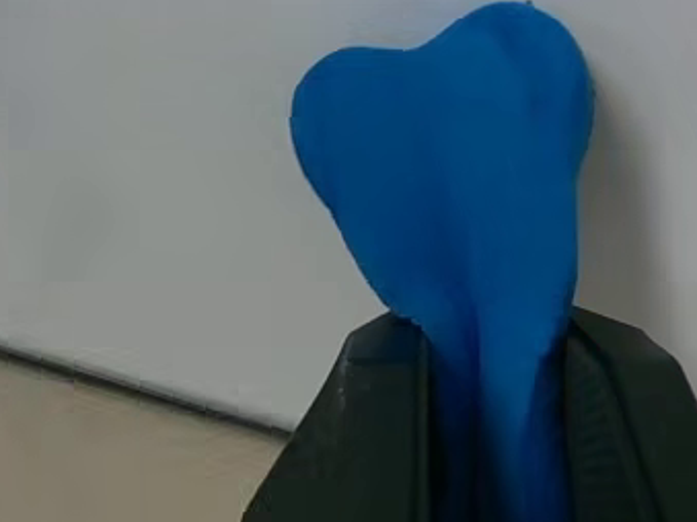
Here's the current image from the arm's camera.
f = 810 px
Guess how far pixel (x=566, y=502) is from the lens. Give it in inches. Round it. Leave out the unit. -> 3
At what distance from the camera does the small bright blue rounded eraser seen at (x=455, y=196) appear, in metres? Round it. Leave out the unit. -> 0.09
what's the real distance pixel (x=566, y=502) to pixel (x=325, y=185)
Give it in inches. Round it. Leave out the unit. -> 2
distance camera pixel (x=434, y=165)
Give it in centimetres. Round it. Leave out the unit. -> 9
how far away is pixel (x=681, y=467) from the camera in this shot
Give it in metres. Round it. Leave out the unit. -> 0.07
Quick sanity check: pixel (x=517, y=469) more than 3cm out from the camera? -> Yep
